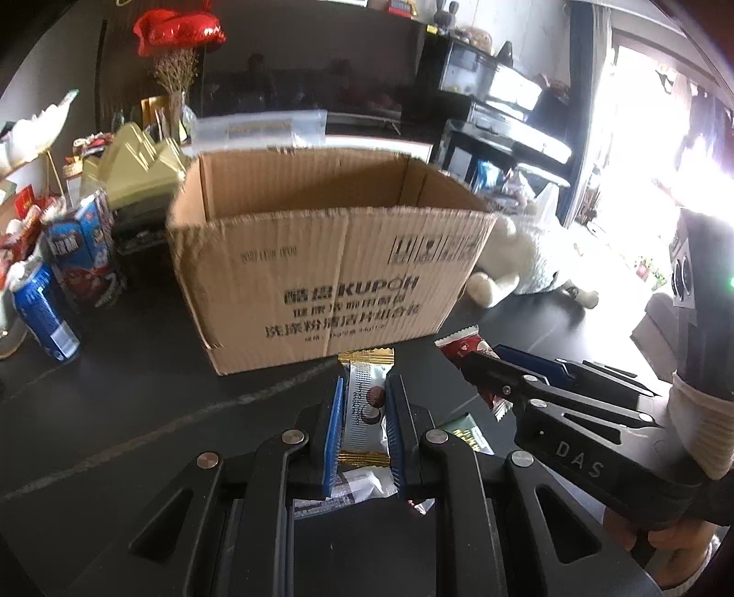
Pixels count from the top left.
* **sensor-to-open cardboard box located at 320,256 distance:** 168 mm
* **depth at the surface at 395,147:** 1276 mm
* **closer to camera (the surface at 565,312 vs the surface at 434,434):** the surface at 434,434
* **the surface at 354,340 depth (from camera):** 254 mm
* **front-most of the surface at 572,163, the surface at 208,393:** the surface at 208,393
* **the surface at 147,421 depth from viewpoint:** 177 mm
